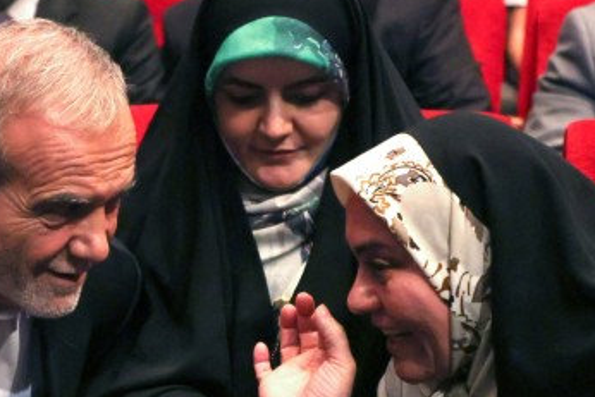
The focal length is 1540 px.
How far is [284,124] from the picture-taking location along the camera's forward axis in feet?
6.73

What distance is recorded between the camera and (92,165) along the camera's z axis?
168cm

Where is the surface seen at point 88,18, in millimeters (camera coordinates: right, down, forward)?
(-451, -390, 3335)

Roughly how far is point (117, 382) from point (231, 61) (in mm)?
453

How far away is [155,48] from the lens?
130 inches

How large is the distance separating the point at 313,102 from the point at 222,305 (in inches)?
12.0

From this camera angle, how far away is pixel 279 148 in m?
2.07

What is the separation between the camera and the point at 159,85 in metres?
3.20

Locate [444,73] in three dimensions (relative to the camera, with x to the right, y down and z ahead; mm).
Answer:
(293, -250, 3137)

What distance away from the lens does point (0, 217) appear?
5.53 ft

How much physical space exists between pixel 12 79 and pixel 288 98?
52 cm

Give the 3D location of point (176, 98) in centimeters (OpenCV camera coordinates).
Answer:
(-17, -14, 215)

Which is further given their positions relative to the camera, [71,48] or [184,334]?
[184,334]

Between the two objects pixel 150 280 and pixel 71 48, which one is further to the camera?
pixel 150 280

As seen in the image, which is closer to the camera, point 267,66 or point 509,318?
point 509,318

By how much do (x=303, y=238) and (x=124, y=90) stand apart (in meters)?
0.43

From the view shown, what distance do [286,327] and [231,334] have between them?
6.6 inches

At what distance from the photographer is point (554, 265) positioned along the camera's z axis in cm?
160

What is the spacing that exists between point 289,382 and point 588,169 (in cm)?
69

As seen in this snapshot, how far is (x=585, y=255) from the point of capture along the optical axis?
159 centimetres

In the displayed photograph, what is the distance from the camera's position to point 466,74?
314 cm
